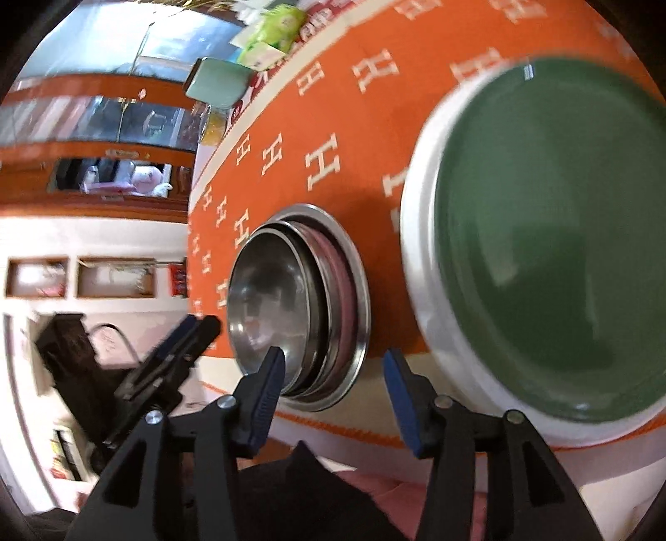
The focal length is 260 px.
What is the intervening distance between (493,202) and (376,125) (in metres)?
0.134

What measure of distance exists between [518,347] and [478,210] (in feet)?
0.220

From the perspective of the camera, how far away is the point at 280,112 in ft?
0.942

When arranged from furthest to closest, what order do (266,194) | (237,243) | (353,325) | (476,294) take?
(237,243)
(266,194)
(353,325)
(476,294)

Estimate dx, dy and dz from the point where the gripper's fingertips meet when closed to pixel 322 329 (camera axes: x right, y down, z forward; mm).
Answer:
(-7, -15, 0)

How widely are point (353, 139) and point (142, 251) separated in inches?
69.19

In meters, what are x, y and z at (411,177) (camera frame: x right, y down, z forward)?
(0.048, -0.068, 0.144)

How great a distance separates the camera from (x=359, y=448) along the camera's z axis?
0.196 m

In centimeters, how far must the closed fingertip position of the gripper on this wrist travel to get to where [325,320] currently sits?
2.0

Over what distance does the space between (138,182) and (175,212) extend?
0.361 metres

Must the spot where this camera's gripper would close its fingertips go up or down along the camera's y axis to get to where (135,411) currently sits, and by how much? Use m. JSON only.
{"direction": "down", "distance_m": 0.041}

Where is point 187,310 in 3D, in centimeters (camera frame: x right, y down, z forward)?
(-101.5, 16.4, 154.9)

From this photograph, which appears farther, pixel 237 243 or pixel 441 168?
pixel 237 243

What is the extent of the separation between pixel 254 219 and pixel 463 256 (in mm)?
278

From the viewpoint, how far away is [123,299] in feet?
4.043

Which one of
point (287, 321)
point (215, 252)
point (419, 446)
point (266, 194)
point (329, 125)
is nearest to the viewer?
point (419, 446)

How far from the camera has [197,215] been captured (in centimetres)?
53.3

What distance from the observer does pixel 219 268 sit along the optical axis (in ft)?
1.343

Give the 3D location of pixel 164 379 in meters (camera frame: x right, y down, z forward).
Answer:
(-0.105, 0.058, 0.125)

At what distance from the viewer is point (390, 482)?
167 millimetres

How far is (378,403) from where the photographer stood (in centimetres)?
18.3

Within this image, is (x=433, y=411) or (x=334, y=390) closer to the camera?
(x=433, y=411)

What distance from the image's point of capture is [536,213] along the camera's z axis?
8.2cm

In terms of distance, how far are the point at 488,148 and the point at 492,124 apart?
0.044 feet

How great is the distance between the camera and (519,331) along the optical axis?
0.308 feet

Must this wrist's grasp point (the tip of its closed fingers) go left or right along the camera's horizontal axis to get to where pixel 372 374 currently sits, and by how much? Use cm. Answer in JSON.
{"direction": "right", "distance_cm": 2.8}

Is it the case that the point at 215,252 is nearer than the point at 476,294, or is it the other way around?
the point at 476,294
